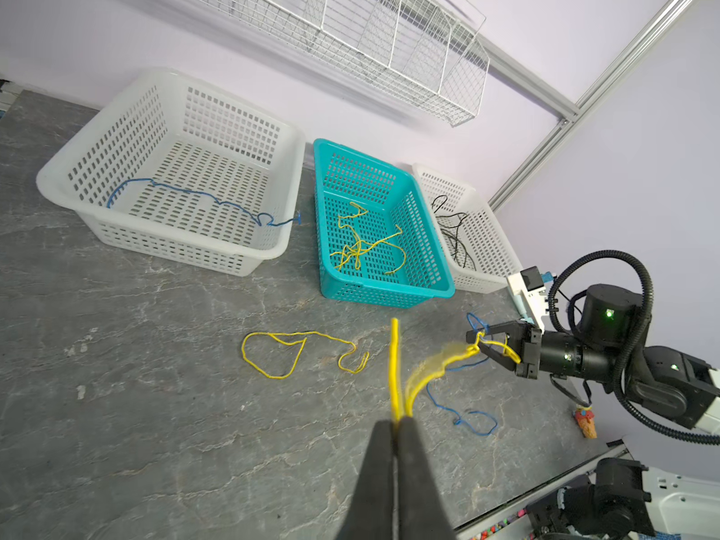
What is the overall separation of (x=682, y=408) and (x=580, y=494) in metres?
0.251

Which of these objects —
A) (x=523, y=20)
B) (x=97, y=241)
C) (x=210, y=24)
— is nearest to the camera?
(x=97, y=241)

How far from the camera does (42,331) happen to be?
1.217 feet

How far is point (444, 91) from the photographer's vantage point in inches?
28.20

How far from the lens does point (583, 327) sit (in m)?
0.389

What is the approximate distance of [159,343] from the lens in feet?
1.344

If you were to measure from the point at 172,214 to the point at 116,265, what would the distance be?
109 millimetres

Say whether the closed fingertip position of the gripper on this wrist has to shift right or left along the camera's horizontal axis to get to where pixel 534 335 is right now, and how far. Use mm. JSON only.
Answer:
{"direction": "right", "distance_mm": 231}

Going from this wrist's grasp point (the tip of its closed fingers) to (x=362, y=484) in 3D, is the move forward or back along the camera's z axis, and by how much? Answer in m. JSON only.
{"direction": "back", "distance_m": 0.024}

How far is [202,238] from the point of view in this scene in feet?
1.299

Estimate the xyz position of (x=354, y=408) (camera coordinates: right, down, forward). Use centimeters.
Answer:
(-0.5, 19.5, 46.3)

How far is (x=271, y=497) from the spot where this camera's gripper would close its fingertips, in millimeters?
351

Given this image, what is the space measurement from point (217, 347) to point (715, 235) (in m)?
0.967

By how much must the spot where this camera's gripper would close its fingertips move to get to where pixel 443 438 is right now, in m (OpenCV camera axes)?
(0.132, 0.210, 0.401)

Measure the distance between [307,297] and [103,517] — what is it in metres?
0.323

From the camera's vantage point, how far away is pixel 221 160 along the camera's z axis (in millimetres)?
632

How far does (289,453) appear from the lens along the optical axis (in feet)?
1.302

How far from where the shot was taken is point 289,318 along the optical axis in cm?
50.2

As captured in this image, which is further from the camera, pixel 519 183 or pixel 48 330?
pixel 519 183

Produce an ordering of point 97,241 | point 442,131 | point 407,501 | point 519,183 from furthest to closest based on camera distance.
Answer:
point 519,183
point 442,131
point 97,241
point 407,501

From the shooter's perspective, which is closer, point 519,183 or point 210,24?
point 210,24

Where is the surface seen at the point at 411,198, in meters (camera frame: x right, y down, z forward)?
(0.127, -0.162, 0.723)

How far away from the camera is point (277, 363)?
1.492ft

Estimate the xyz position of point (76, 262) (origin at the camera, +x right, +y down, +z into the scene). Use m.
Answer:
(-0.358, -0.009, 0.424)

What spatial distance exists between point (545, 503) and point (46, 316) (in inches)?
29.72

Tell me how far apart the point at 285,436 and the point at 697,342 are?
32.97 inches

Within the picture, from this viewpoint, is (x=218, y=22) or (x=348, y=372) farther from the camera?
(x=218, y=22)
